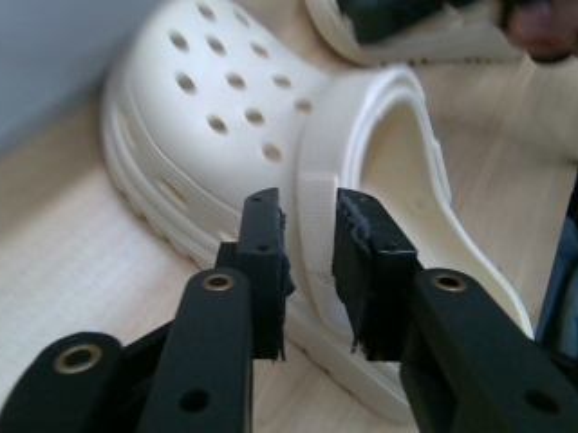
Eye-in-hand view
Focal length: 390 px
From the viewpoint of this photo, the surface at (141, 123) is 17 centimetres away.
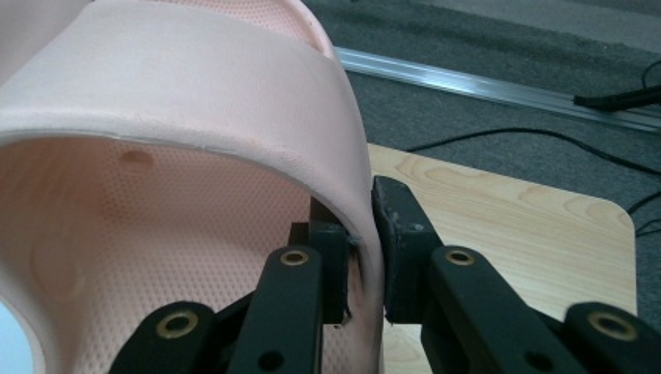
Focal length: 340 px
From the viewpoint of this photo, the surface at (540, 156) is 107 centimetres away.
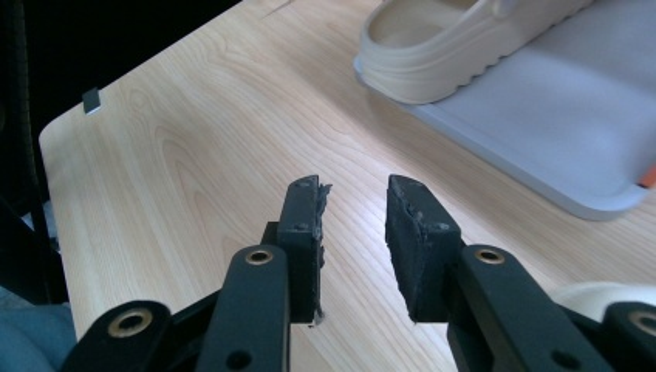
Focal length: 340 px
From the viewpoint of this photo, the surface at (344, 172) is 27 centimetres away.
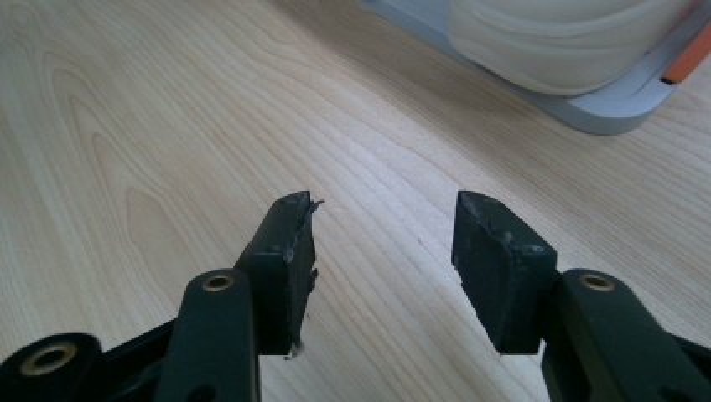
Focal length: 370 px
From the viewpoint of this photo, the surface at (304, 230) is 9 centimetres away.
